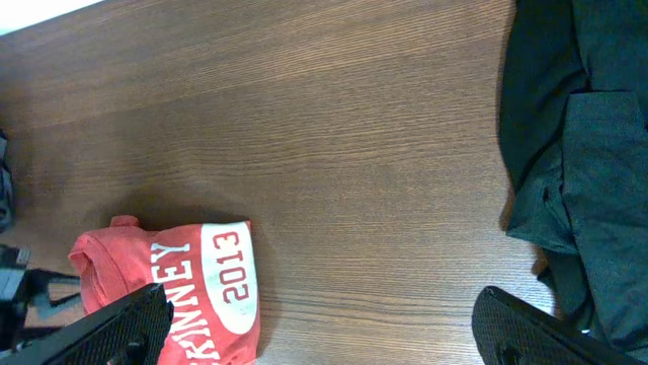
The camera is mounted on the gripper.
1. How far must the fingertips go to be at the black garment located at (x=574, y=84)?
302 millimetres
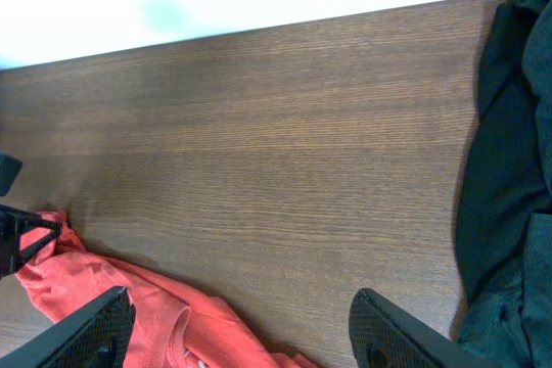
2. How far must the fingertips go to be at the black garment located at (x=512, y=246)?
292 millimetres
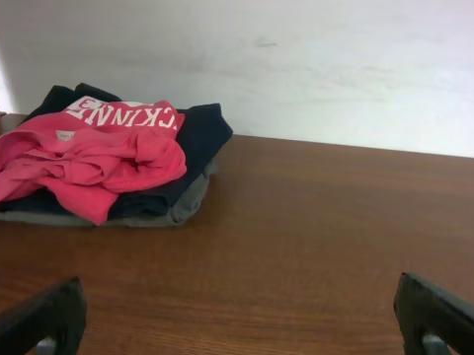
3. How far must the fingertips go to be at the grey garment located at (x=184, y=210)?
277 millimetres
